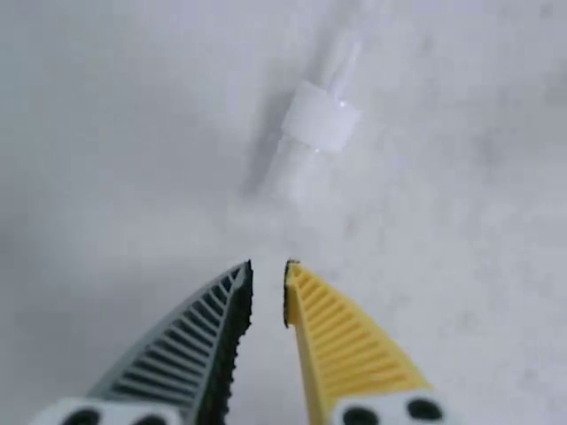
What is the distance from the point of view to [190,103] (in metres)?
0.16

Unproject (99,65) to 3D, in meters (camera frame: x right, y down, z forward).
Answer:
(-0.072, -0.058, 0.155)

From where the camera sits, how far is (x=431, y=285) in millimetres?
169

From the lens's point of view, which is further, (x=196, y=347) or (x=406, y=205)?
(x=406, y=205)

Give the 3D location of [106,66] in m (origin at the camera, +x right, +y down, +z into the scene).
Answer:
(-0.069, -0.057, 0.155)

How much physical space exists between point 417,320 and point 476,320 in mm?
24

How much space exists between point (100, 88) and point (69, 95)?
1.3 centimetres

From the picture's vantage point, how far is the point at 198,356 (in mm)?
91

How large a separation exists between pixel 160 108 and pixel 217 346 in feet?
0.33

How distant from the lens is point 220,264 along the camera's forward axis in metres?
0.17

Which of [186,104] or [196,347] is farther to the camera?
[186,104]

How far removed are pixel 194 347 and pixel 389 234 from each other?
0.10m

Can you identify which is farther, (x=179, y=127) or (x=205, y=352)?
(x=179, y=127)

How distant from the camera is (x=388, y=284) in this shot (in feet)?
0.56

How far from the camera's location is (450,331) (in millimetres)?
174

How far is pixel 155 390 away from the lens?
0.265 feet

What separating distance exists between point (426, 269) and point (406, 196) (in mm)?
33

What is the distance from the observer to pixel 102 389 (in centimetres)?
8.1

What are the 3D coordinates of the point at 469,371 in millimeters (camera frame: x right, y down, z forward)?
(82, 69, 178)

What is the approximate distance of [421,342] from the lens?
6.95 inches

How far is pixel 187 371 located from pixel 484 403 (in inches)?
6.04
